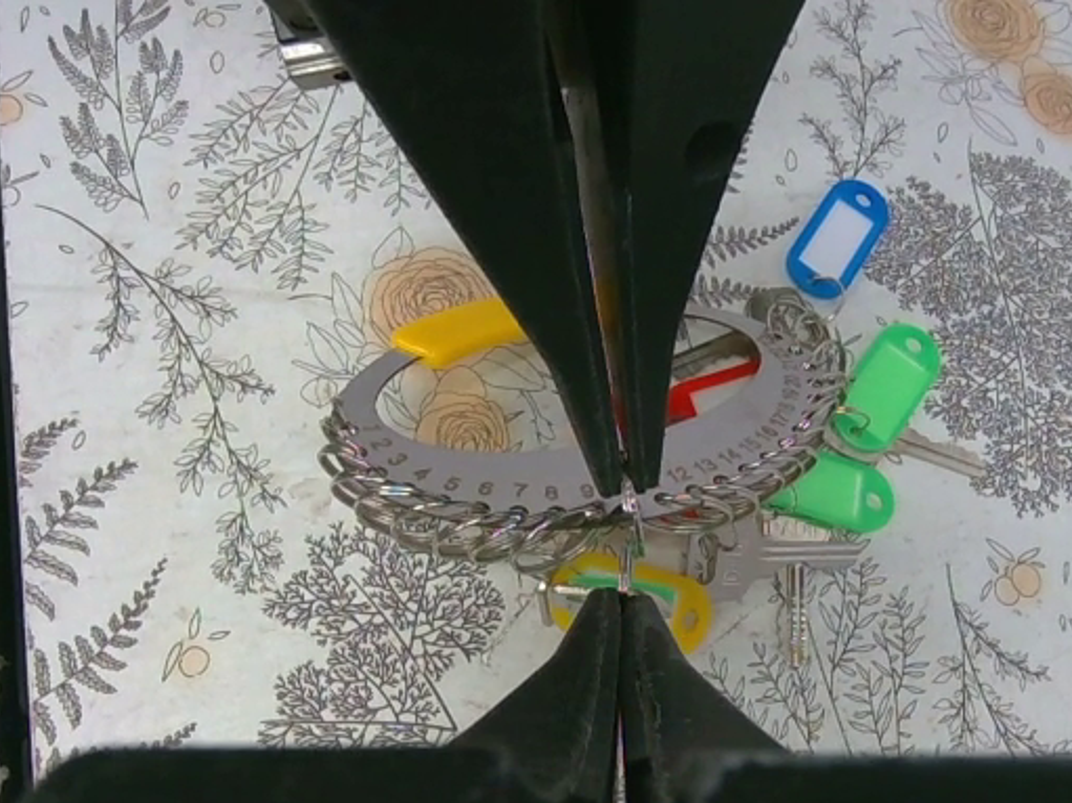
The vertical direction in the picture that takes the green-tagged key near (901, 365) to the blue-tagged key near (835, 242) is up.
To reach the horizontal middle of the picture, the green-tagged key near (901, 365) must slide left.
